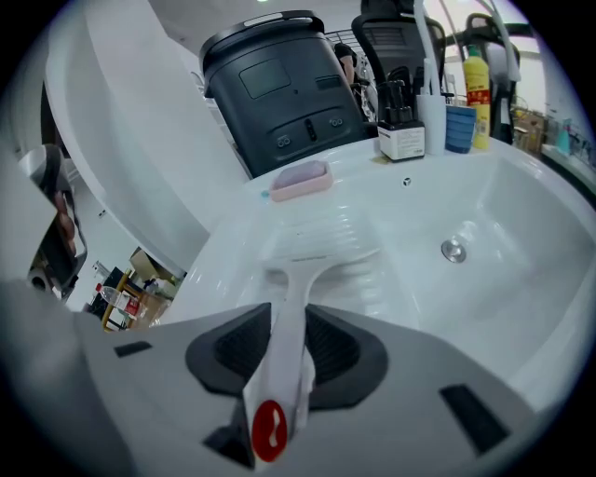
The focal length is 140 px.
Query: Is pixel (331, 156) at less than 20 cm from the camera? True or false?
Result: False
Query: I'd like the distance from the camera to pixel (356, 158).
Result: Estimated at 24.5 cm.
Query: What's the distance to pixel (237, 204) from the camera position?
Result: Pixel (237, 204) sits about 29.5 cm away.
